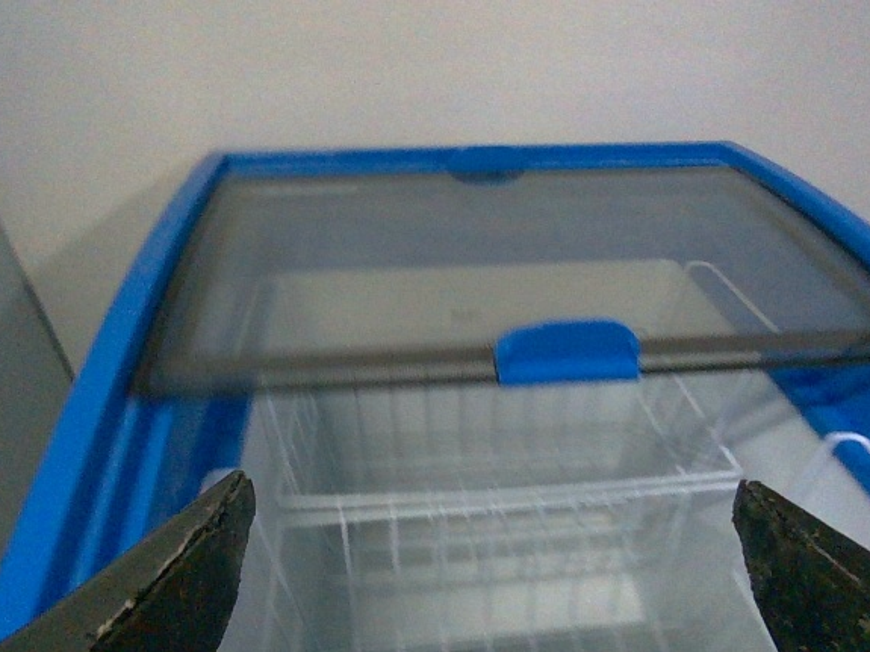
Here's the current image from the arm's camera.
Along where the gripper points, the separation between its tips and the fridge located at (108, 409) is 6.9 inches.
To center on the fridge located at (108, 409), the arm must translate left.
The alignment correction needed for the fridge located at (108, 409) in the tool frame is 6.9 inches left and 3.9 inches down.
